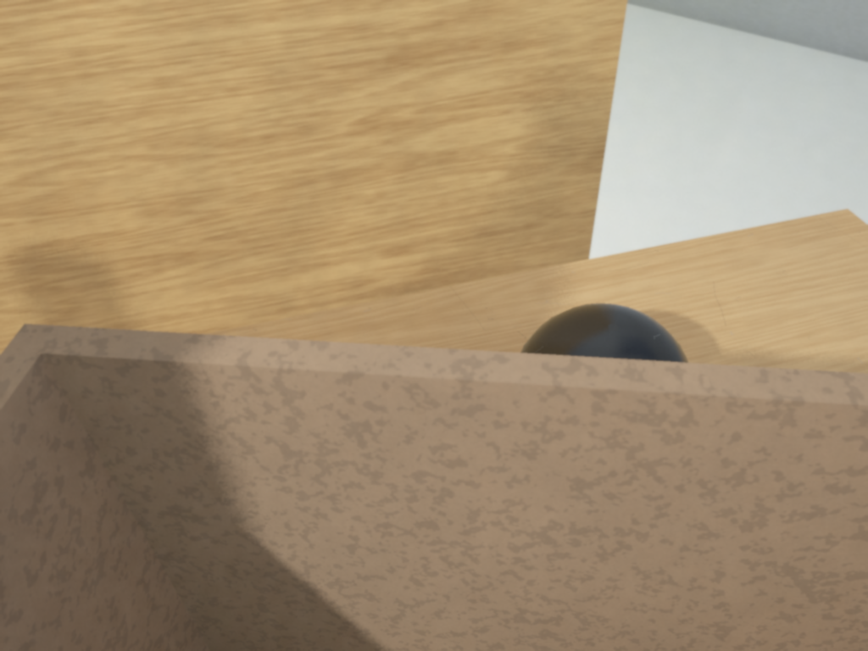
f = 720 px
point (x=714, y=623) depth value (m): 0.15
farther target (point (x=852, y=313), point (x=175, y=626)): point (x=852, y=313)
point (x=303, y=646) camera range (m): 0.19
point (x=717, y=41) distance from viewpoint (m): 2.42
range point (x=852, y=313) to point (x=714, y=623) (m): 0.19
